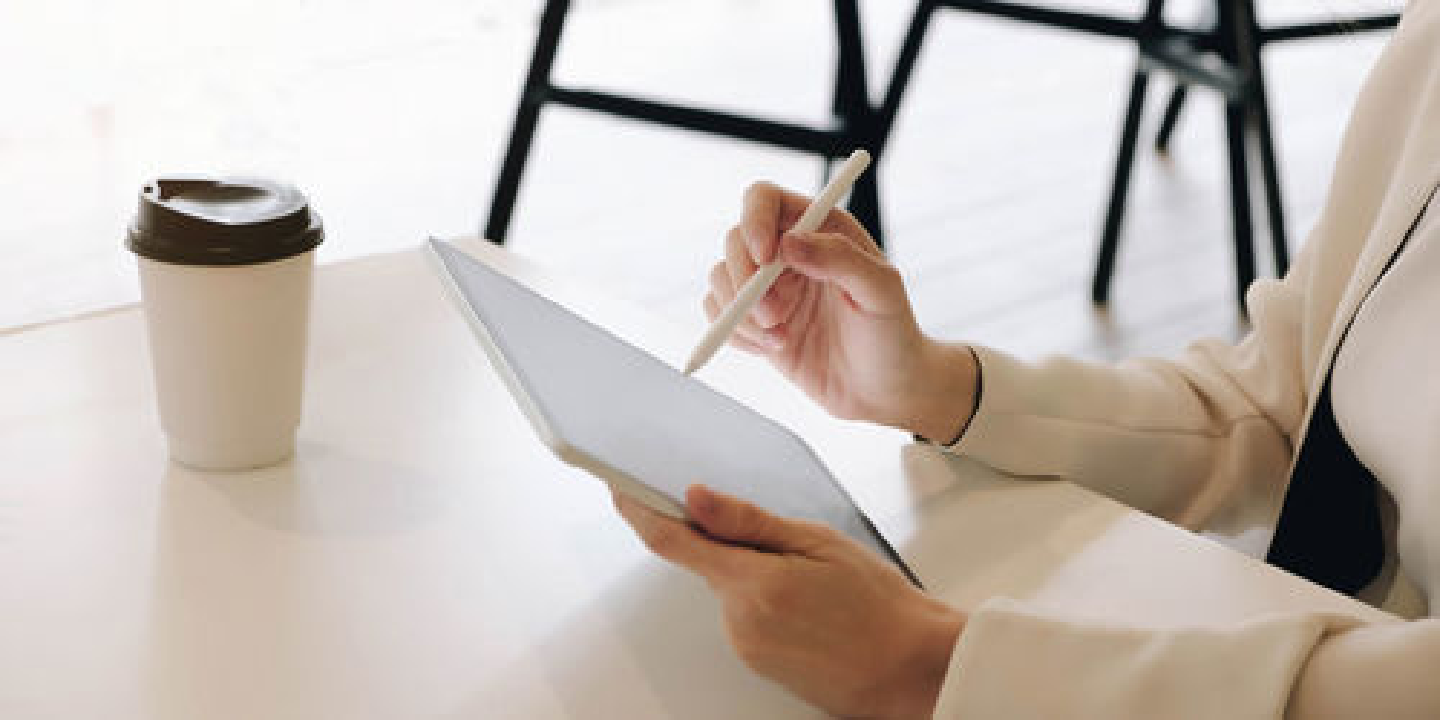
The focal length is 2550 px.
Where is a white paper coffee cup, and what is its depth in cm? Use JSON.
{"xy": [226, 315], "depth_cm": 116.8}
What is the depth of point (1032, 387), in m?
1.29
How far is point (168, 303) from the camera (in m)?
1.17
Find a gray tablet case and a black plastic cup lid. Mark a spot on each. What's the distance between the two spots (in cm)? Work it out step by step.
Gray tablet case: pixel (637, 413), depth ≈ 111.4 cm
Black plastic cup lid: pixel (223, 220), depth ≈ 114.9 cm
Difference in the image plane ≈ 20.7 cm
Depth difference = 114.9 − 111.4 = 3.5 cm
Straight-line distance = √(difference in the image plane² + depth difference²) = √(20.7² + 3.5²) = 21.0 cm
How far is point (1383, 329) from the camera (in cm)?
124.7
